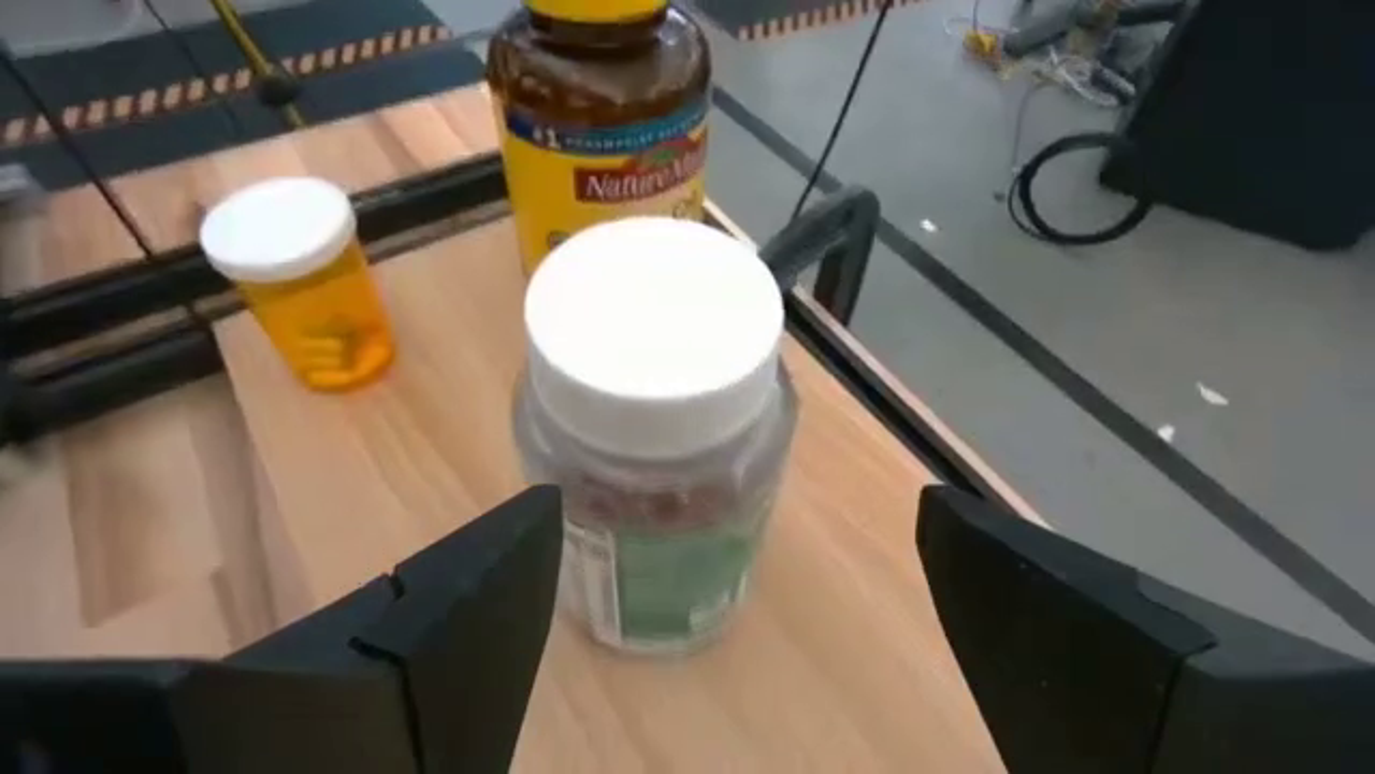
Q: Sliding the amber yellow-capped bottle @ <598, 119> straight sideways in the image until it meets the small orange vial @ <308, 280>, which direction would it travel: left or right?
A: left
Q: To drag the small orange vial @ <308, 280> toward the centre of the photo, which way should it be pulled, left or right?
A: right
